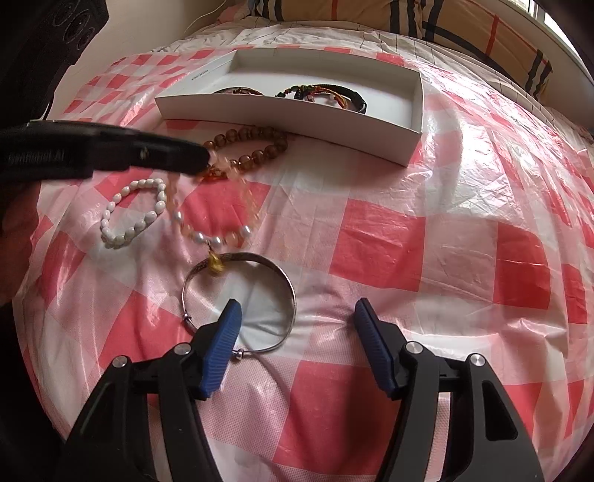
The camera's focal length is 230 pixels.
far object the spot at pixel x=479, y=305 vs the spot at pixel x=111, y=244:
The spot at pixel x=111, y=244
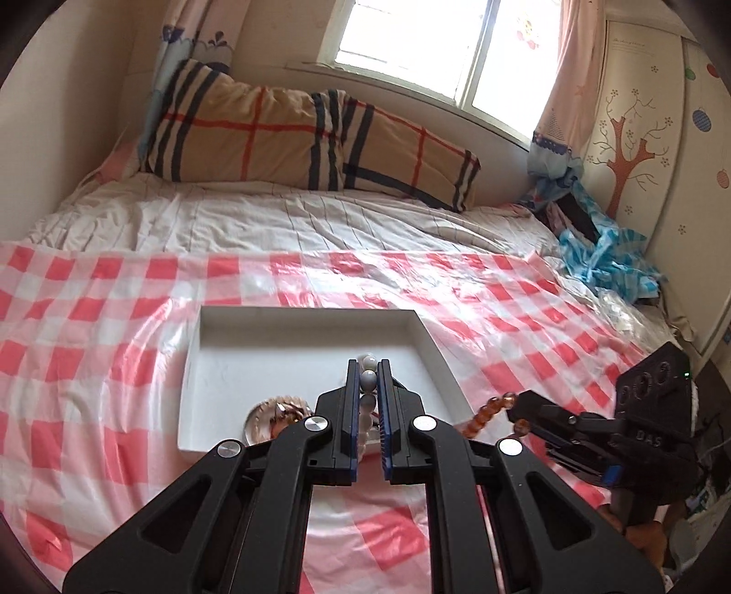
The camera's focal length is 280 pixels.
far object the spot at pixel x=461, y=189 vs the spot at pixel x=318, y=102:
The spot at pixel x=461, y=189
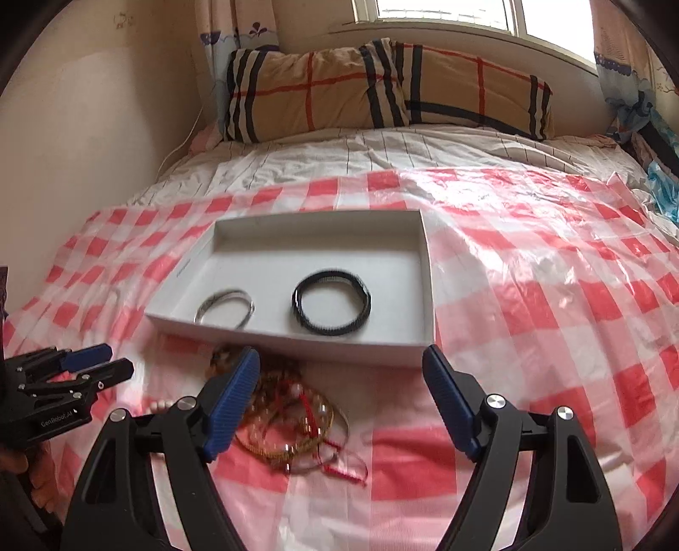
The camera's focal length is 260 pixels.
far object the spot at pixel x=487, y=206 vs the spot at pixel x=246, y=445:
The spot at pixel x=487, y=206
